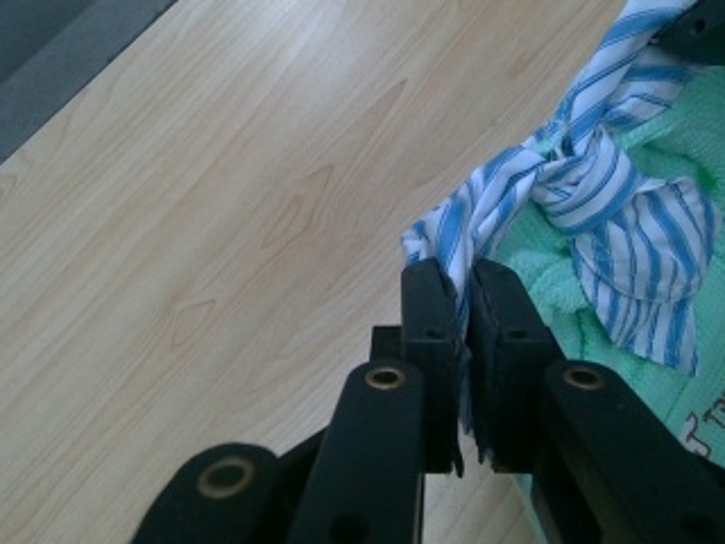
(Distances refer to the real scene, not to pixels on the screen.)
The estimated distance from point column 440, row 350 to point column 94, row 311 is 0.258 meters.
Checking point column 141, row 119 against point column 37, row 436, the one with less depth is point column 37, row 436.
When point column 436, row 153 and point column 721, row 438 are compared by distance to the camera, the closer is point column 721, row 438.
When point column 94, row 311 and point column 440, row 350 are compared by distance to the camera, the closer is point column 440, row 350.
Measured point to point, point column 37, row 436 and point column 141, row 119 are 0.191 meters apart.
